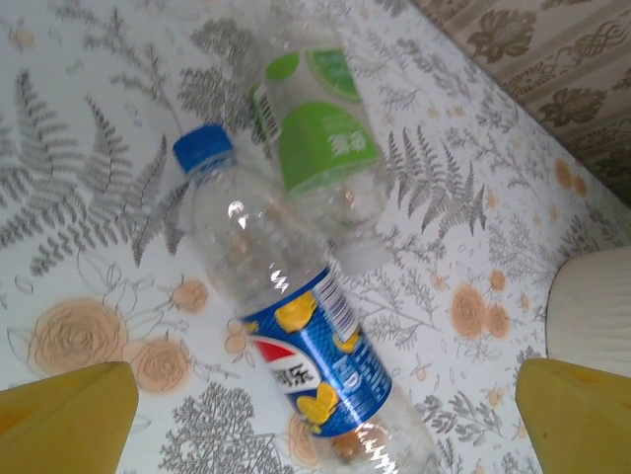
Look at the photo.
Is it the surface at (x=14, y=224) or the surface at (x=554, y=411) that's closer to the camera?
the surface at (x=554, y=411)
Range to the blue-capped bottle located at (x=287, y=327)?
188 millimetres
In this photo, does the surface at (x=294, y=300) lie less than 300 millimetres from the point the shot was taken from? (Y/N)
Y
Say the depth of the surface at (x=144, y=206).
215 millimetres
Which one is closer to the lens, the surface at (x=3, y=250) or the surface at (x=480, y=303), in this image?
the surface at (x=3, y=250)
